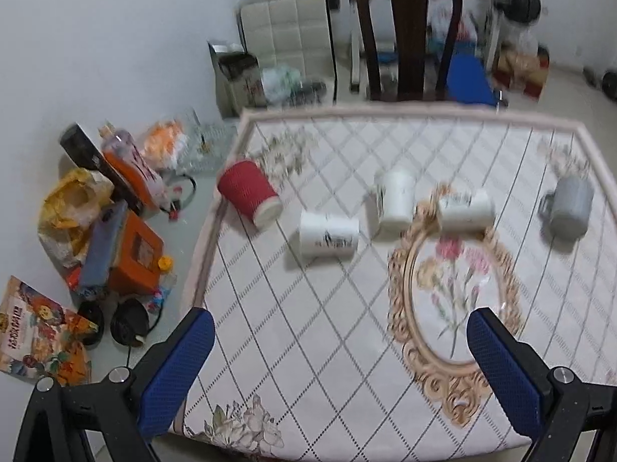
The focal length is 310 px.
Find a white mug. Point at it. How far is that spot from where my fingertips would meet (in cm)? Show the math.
Where the fingertips would meet: at (337, 299), depth ≈ 13.1 cm
White mug: at (328, 234), depth ≈ 44.9 cm
Forward = object depth - fingertip depth = 44.9 - 13.1 = 31.8 cm
Right of the fingertips ≈ -1.4 cm
Down from the fingertips ≈ -1.2 cm
Distance = sqrt(forward^2 + right^2 + down^2) = sqrt(31.8^2 + (-1.4)^2 + (-1.2)^2) = 31.9 cm
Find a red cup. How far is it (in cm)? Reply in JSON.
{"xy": [249, 192], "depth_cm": 49.6}
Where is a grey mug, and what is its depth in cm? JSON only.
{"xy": [570, 203], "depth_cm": 42.2}
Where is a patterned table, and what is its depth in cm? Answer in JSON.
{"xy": [337, 381], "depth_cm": 38.5}
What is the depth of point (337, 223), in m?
0.456
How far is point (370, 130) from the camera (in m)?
0.643
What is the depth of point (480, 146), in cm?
59.8
